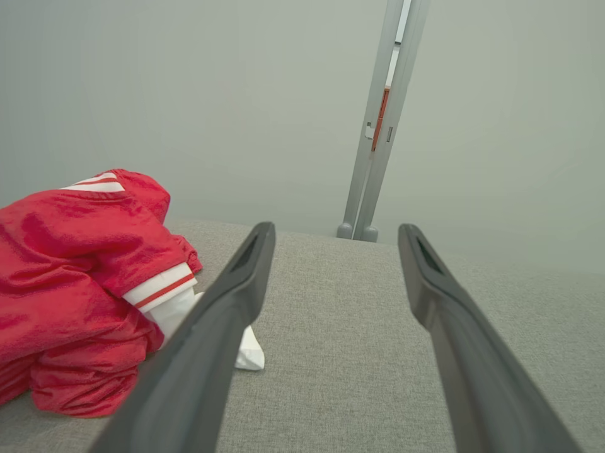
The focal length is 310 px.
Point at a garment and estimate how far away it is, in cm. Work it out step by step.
Location: (53, 271)
Edge pixels: (25, 198), (75, 416)
Span in the image = √((75 − 25)² + (416 − 198)²) = 224 px
Physical span ≈ 14.7 cm
Depth = focal length × physical span ÷ span in the image = 310 × 14.7 ÷ 224 = 20.3 cm
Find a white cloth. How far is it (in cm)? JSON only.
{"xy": [171, 312], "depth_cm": 20.5}
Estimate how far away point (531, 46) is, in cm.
64.3
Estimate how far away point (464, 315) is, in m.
0.072
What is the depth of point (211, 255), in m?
0.377
